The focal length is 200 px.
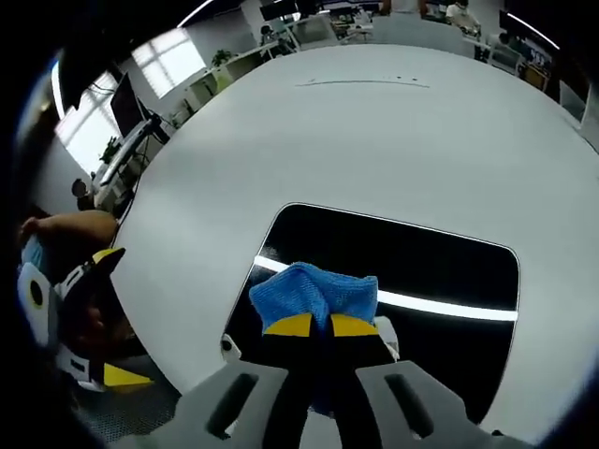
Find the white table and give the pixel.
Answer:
[374,131]

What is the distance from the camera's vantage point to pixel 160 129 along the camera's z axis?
0.59m

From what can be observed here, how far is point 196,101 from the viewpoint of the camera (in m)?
3.03

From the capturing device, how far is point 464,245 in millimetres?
123

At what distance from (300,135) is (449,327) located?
0.916ft

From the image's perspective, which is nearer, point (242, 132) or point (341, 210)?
point (341, 210)

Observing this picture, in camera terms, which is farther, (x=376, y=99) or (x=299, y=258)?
(x=376, y=99)

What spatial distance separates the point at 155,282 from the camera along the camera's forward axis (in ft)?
0.66

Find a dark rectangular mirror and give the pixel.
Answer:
[412, 262]

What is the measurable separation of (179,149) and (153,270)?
0.35 meters

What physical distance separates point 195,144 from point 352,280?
17.72 inches

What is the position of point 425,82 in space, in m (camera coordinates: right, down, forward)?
(0.247, -0.309, 0.280)

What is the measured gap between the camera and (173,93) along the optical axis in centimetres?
269.9

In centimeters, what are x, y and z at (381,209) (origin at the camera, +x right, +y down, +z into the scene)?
(6.4, -1.6, 16.7)

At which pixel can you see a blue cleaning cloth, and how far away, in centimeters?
(313, 292), 11.0 centimeters

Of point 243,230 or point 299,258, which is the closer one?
point 299,258

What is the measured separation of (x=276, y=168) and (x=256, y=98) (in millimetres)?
321

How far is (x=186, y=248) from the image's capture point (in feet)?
0.69

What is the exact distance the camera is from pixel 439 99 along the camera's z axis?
0.24 m

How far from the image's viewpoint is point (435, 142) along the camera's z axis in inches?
7.47
